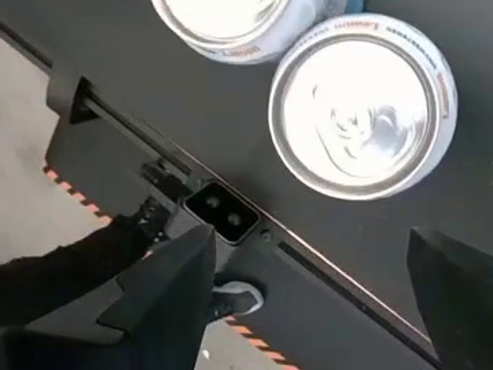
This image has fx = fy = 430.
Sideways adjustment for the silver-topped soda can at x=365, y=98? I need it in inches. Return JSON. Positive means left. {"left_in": -0.8}
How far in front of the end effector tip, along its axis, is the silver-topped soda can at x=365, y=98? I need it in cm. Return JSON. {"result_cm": 4.2}
